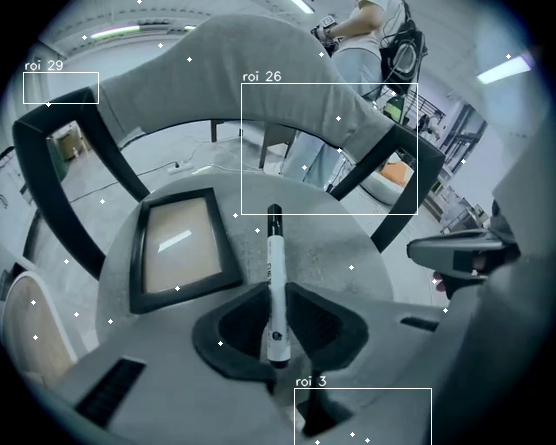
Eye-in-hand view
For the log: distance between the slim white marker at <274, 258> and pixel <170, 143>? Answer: 1819 mm
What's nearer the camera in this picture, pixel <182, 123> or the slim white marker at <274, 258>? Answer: the slim white marker at <274, 258>
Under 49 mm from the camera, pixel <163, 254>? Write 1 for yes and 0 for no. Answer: 0
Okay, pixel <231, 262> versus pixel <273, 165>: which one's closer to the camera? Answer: pixel <231, 262>
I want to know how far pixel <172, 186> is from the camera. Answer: 199 mm
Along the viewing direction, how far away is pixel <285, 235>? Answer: 178 mm
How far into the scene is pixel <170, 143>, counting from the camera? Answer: 1131 mm
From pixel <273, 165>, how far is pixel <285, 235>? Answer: 969 mm
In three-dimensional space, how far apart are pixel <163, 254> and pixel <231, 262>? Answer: 78 mm
